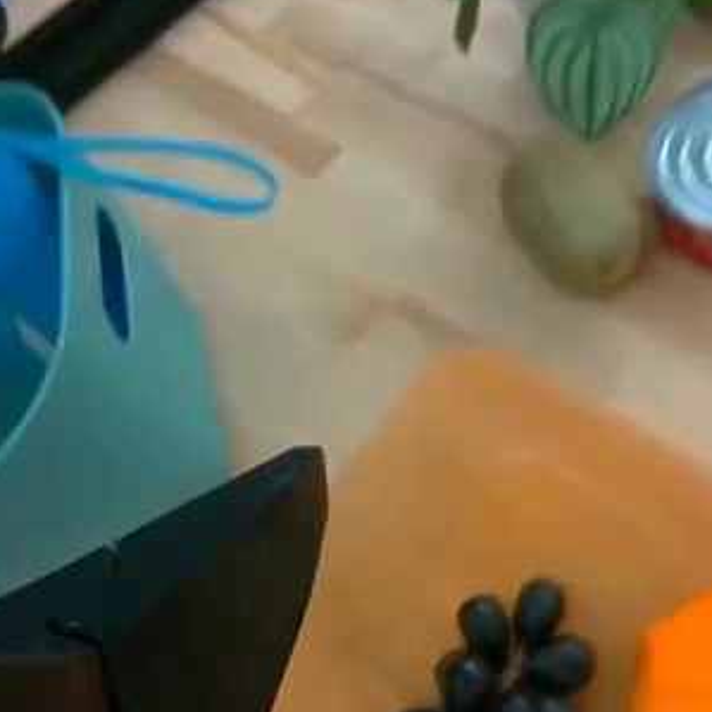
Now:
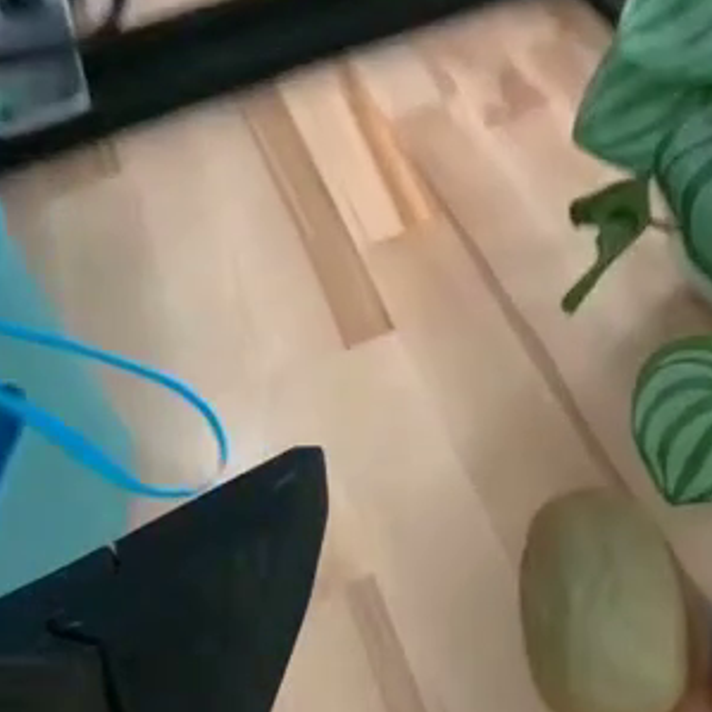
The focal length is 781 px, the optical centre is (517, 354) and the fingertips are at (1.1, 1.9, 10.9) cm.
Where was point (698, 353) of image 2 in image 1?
[558, 9]
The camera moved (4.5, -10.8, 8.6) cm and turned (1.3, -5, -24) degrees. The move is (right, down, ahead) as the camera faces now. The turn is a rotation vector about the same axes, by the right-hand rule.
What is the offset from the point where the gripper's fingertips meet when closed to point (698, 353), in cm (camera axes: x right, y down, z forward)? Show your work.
Same point in image 1: (558, 9)
Lens distortion: small
Corrected for the turn = (558, 9) rotated by (-1.3, 5, 24) degrees = (759, 85)
Parallax in y = 85 − 353 = -268 px
Pixels from centre = 85 − 354 = -269 px
Depth = (focal length × move down − pixels from centre × move ahead) ÷ parallax = (781 × (-10.8) − (-269) × 8.6) ÷ (-268) = (-8434.8 − (-2313.4)) ÷ (-268) = -6121.4 ÷ (-268) = 22.8 cm
Right of the camera = (x − centre x) × depth ÷ focal length = (698 − 517) × 22.8 ÷ 781 = 5.3 cm
Down from the camera = (y − centre y) × depth ÷ focal length = (353 − 354) × 22.8 ÷ 781 = 0.0 cm
Offset = (right, down, depth) − fingertips = (5.3, 0.0, 22.8) − (1.1, 1.9, 10.9) = (4.2, -1.9, 11.9) cm
Between the fingers? no
